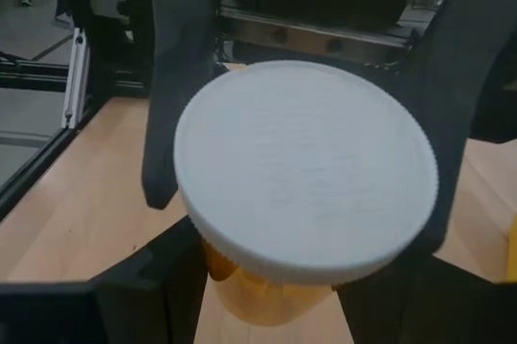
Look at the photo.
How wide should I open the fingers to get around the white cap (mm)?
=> 44 mm
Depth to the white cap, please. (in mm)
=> 51 mm
